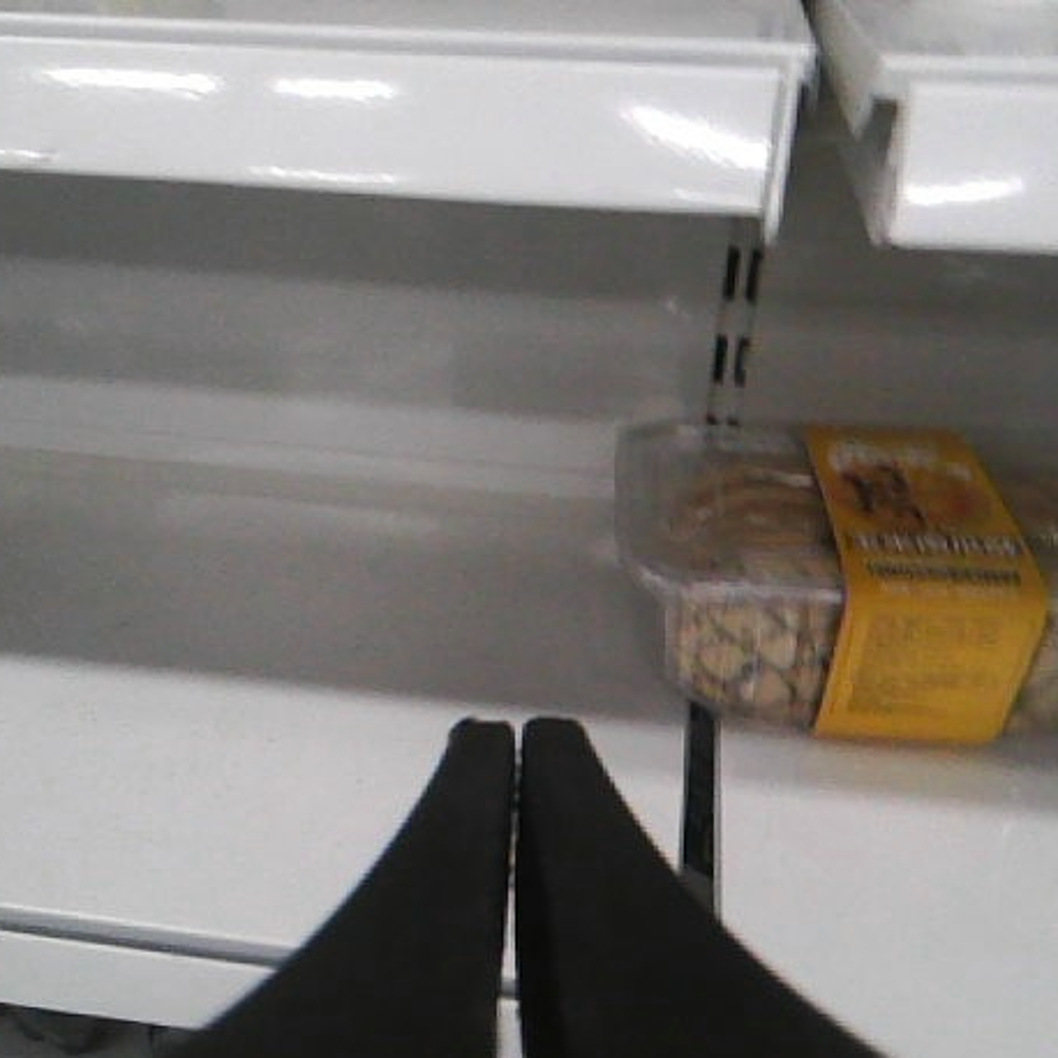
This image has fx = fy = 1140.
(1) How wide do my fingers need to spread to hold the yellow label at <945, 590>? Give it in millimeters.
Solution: 73 mm.
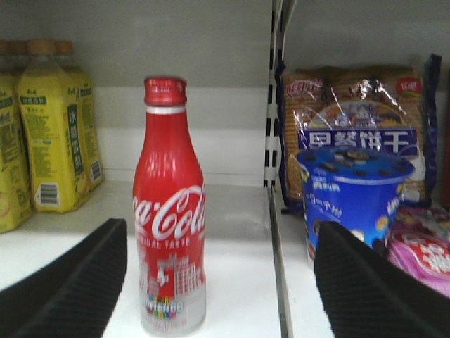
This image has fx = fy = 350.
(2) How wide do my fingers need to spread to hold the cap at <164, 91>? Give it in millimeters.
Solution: 18 mm.
